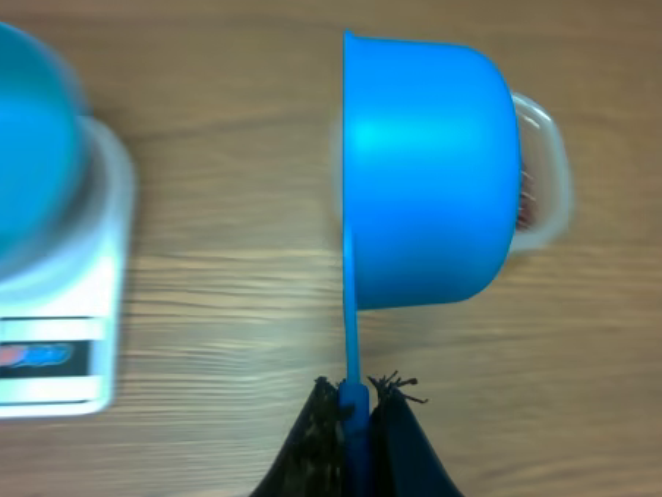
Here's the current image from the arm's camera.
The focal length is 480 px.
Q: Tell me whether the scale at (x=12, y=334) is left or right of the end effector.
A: Left.
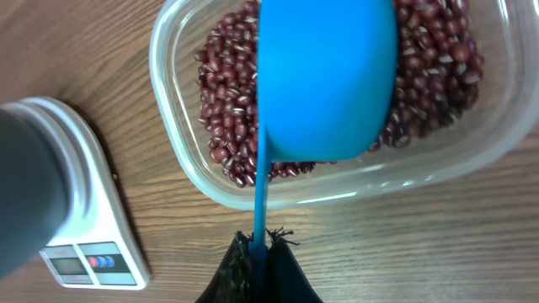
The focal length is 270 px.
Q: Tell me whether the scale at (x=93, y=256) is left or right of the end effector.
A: Left.
